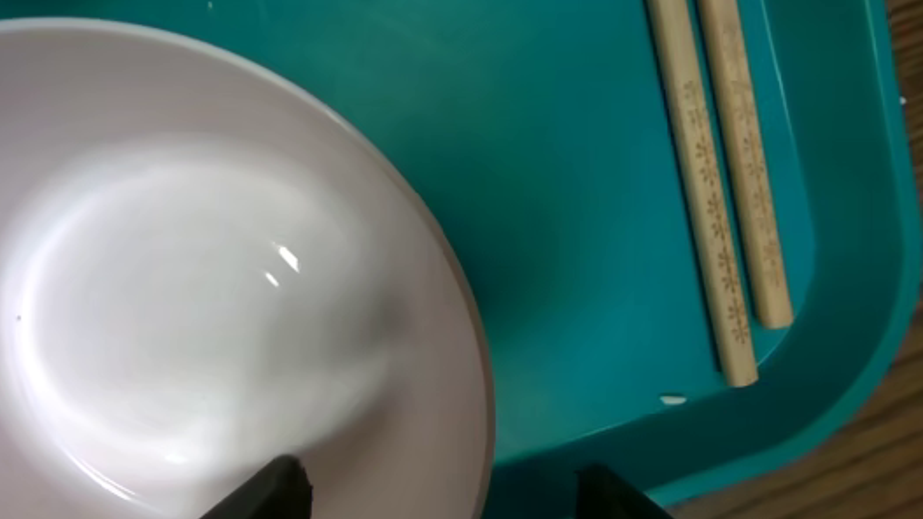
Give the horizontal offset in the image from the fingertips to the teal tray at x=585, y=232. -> Something like 3.4 cm right.
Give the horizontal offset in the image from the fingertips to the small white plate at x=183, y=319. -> Something like 5.9 cm left.
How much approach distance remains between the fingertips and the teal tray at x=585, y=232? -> Approximately 5.6 cm.
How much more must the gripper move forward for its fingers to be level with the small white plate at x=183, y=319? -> 4.2 cm.
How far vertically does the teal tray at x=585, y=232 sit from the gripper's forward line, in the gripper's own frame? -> Roughly 2.4 cm up.
